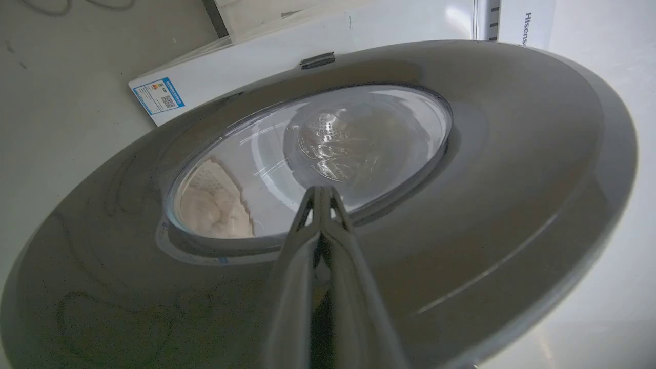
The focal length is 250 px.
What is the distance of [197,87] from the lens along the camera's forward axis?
559 millimetres

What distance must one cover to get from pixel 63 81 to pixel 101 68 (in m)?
0.086

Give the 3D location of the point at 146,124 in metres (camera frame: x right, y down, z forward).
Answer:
(-0.447, -0.138, 0.616)

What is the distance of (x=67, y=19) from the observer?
461 millimetres

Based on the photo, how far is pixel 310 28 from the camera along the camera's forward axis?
48.8 centimetres

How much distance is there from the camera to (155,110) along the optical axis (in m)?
0.614

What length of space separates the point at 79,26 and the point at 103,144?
249 millimetres

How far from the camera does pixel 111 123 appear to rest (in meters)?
0.536

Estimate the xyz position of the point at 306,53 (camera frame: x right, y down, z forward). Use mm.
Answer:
(-39, -257, 505)

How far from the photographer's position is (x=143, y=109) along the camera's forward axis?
60.8 centimetres

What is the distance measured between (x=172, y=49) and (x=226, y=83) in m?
0.325

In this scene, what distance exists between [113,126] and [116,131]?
0.044 ft

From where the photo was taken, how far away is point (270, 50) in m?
0.517

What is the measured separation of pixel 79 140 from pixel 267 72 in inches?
15.56

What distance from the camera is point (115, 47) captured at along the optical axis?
551 millimetres

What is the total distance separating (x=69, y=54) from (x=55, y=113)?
0.420 ft

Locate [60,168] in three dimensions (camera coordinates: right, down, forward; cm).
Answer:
(-49.0, -2.0, 43.9)

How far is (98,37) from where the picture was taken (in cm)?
51.7
